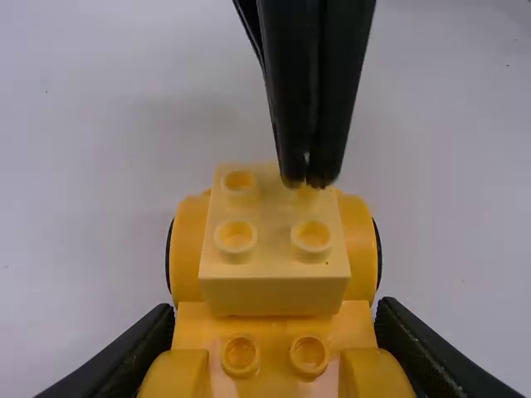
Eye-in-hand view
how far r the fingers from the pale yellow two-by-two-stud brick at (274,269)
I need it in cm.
The pale yellow two-by-two-stud brick at (274,269) is 2.9 cm away.

